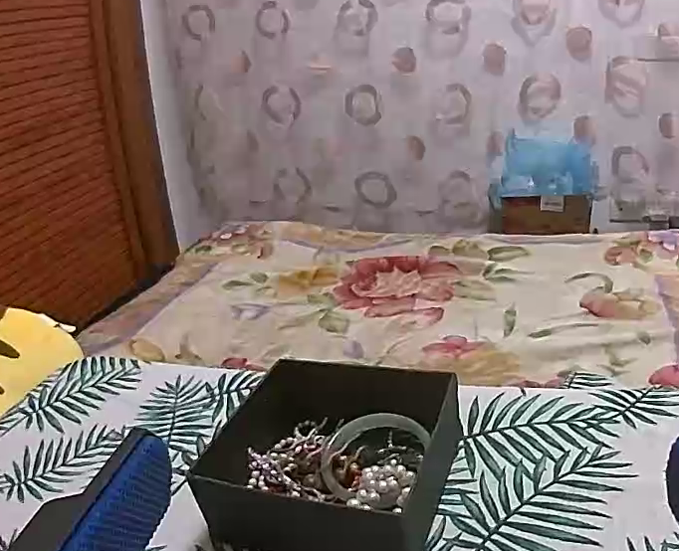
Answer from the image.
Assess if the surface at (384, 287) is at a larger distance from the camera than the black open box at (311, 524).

yes

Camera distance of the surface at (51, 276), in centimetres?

121.2 centimetres from the camera.

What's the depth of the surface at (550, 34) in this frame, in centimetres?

Close to 191.9 centimetres.

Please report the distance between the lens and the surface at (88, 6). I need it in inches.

49.9 inches from the camera.

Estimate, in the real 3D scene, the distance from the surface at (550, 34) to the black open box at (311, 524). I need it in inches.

Roughly 79.5 inches.

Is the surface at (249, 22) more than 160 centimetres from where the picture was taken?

yes

